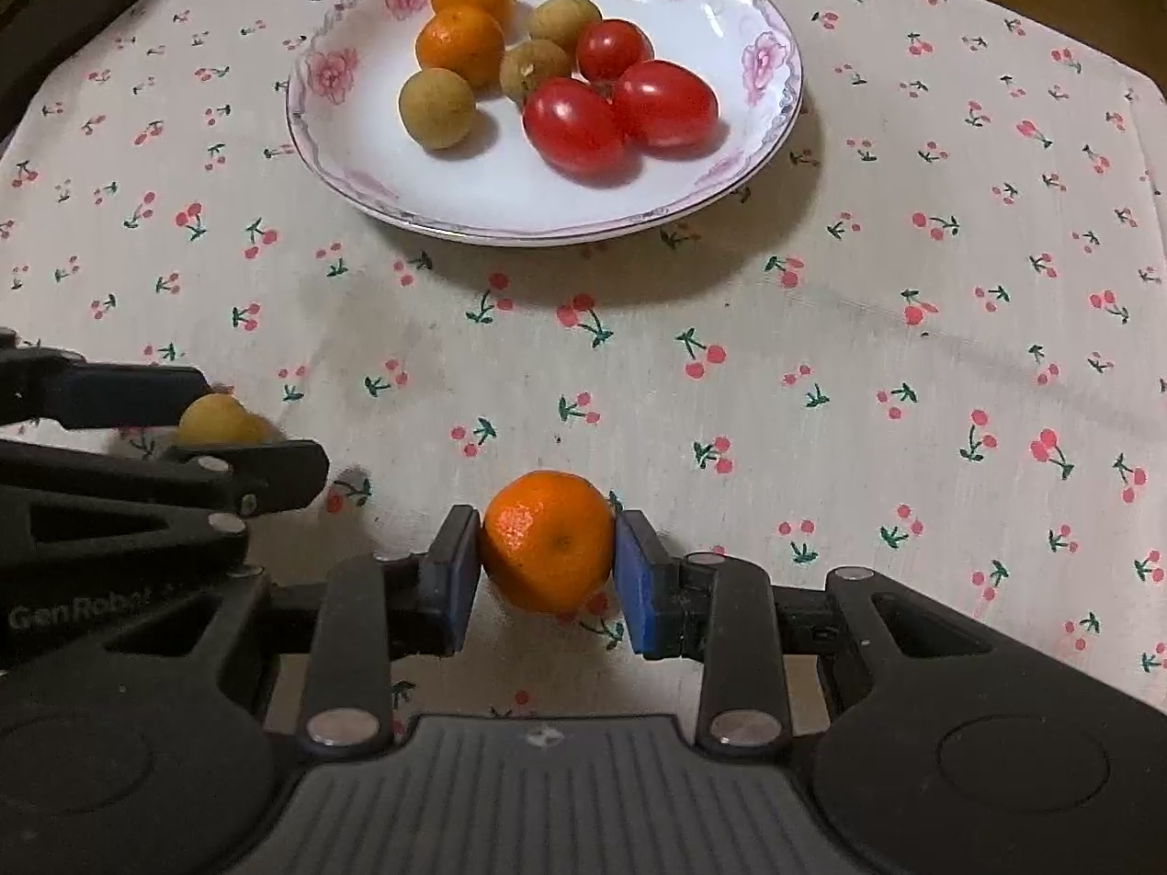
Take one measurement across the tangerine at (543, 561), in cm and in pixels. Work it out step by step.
Real size ≈ 3.0 cm
Endpoints: (536, 612), (558, 472)
Size in the image = √((558 - 536)² + (612 - 472)²) = 142 px
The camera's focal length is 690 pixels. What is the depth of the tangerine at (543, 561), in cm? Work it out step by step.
Distance from the camera = focal length × real size / size in the image = 690 × 3.0 / 142 = 14.6 cm
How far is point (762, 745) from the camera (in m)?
0.055
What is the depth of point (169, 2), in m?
0.316
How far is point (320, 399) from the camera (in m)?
0.206
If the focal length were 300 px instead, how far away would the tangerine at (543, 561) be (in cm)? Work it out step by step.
Distance from the camera = focal length × real size / size in the image = 300 × 3.0 / 142 = 6.3 cm
